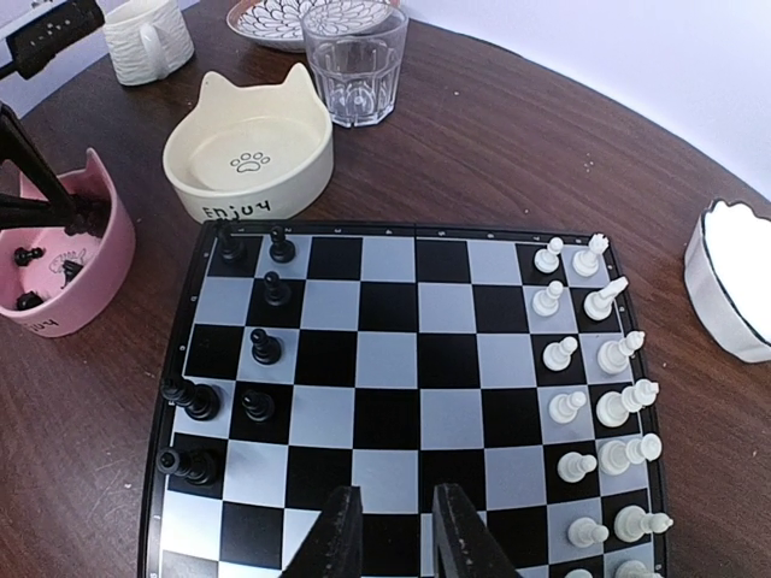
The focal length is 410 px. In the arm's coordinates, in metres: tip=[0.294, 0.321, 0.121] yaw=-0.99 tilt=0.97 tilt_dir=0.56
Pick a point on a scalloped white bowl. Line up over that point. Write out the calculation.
Scalloped white bowl: pixel (727, 253)
Going straight down, the gripper lands at: (393, 509)
Offset right in the picture ≈ 0.284 m
Offset up in the picture ≈ 0.159 m
Picture right, in the arm's axes = (cos(yaw), sin(yaw)) = (cos(-0.99), sin(-0.99)) = (0.549, -0.836)
Picture up, in the arm's axes = (-sin(yaw), cos(yaw)) = (0.836, 0.549)
Move = offset right · picture right + offset up · picture up = 0.284 · (0.549, -0.836) + 0.159 · (0.836, 0.549) = (0.289, -0.150) m
New position = tip + move = (0.294, 0.321) + (0.289, -0.150) = (0.583, 0.171) m
Length of the move = √(0.289² + (-0.150)²) = 0.326 m
Lined up before the move (within 0.02 m)? 0.326 ≥ 0.02, so no
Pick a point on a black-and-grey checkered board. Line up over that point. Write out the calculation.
Black-and-grey checkered board: pixel (411, 384)
Going straight down, the gripper lands at: (393, 509)
Offset right in the picture ≈ 0.010 m
Offset up in the picture ≈ 0.063 m
Picture right, in the arm's axes = (cos(yaw), sin(yaw)) = (cos(-0.99), sin(-0.99)) = (0.549, -0.836)
Picture up, in the arm's axes = (-sin(yaw), cos(yaw)) = (0.836, 0.549)
Move = offset right · picture right + offset up · picture up = 0.010 · (0.549, -0.836) + 0.063 · (0.836, 0.549) = (0.058, 0.026) m
New position = tip + move = (0.294, 0.321) + (0.058, 0.026) = (0.352, 0.347) m
Length of the move = √(0.058² + 0.026²) = 0.064 m
Lined up before the move (within 0.02 m)? 0.064 ≥ 0.02, so no
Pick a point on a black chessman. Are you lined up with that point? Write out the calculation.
Black chessman: pixel (199, 400)
Going straight down, the gripper lands at: (393, 509)
Offset right in the picture ≈ -0.095 m
Offset up in the picture ≈ 0.046 m
Picture right, in the arm's axes = (cos(yaw), sin(yaw)) = (cos(-0.99), sin(-0.99)) = (0.549, -0.836)
Picture up, in the arm's axes = (-sin(yaw), cos(yaw)) = (0.836, 0.549)
Move = offset right · picture right + offset up · picture up = -0.095 · (0.549, -0.836) + 0.046 · (0.836, 0.549) = (-0.014, 0.105) m
New position = tip + move = (0.294, 0.321) + (-0.014, 0.105) = (0.280, 0.426) m
Length of the move = √((-0.014)² + 0.105²) = 0.106 m
Lined up (within 0.02 m)? 0.106 ≥ 0.02, so no
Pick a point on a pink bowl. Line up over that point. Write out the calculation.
Pink bowl: pixel (70, 306)
Going straight down, the gripper lands at: (393, 509)
Offset right in the picture ≈ -0.205 m
Offset up in the picture ≈ 0.096 m
Picture right, in the arm's axes = (cos(yaw), sin(yaw)) = (cos(-0.99), sin(-0.99)) = (0.549, -0.836)
Picture up, in the arm's axes = (-sin(yaw), cos(yaw)) = (0.836, 0.549)
Move = offset right · picture right + offset up · picture up = -0.205 · (0.549, -0.836) + 0.096 · (0.836, 0.549) = (-0.032, 0.224) m
New position = tip + move = (0.294, 0.321) + (-0.032, 0.224) = (0.262, 0.545) m
Length of the move = √((-0.032)² + 0.224²) = 0.226 m
Lined up before the move (within 0.02 m)? 0.226 ≥ 0.02, so no
